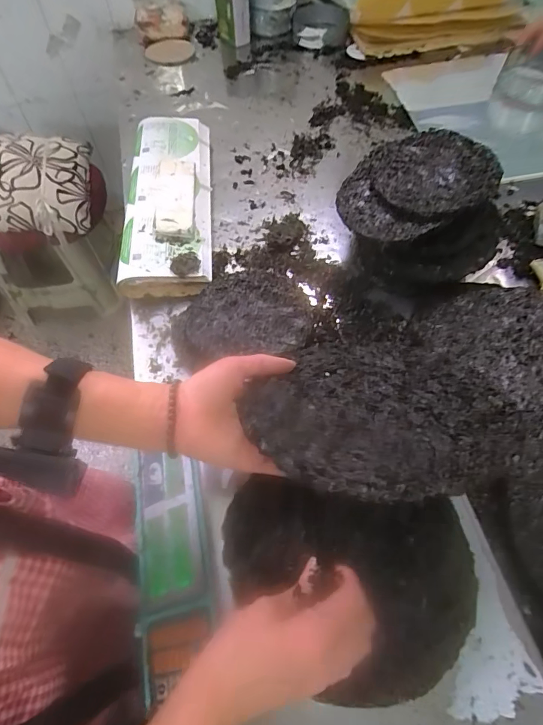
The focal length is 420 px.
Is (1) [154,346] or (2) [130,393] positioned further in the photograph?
(1) [154,346]

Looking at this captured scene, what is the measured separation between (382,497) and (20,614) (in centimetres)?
28.3

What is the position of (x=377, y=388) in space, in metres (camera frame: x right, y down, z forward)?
(0.083, 0.020, 0.332)

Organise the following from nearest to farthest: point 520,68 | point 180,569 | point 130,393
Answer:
point 130,393, point 180,569, point 520,68

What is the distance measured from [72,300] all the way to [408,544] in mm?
1399

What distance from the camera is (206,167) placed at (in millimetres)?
886

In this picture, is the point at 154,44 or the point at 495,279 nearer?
the point at 495,279

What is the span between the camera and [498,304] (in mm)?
591

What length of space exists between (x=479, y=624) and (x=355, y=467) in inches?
7.45

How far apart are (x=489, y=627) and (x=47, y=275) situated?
136.4cm

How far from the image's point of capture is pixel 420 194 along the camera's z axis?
2.179ft

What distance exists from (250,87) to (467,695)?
1283 millimetres

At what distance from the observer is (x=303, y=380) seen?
1.149 feet

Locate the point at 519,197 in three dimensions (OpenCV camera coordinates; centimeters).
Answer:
(49.7, -33.1, 84.4)

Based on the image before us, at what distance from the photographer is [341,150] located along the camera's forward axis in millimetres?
942

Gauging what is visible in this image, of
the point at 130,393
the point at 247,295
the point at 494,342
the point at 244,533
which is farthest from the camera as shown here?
the point at 247,295

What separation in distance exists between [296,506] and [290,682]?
12.7 cm

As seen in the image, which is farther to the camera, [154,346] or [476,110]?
[476,110]

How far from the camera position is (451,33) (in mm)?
1101

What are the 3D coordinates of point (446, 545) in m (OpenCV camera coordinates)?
(0.141, 0.148, 0.341)

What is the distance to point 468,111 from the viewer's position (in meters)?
1.010

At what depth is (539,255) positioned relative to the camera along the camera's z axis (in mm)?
753

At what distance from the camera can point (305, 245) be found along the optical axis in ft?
2.626
